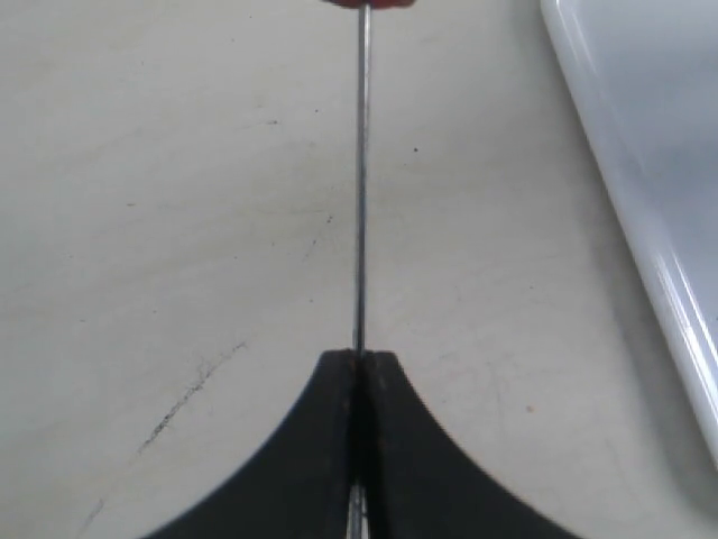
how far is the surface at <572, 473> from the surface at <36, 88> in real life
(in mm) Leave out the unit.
325
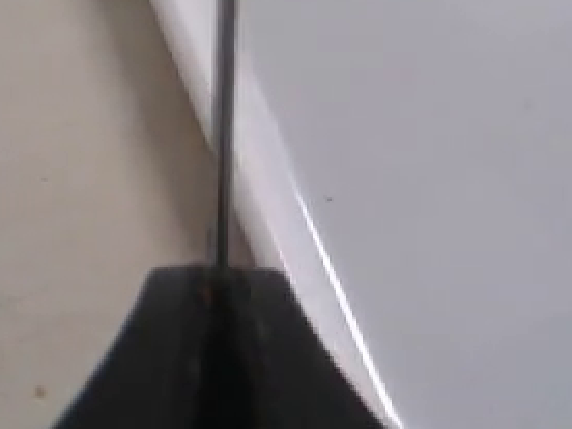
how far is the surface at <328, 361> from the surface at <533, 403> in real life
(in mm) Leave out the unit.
163
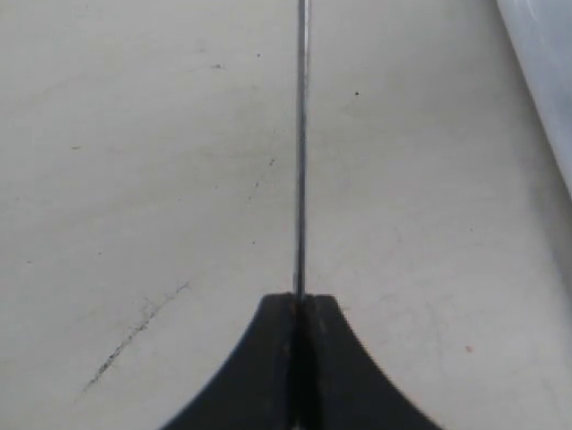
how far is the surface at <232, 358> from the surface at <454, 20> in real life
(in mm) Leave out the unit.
223
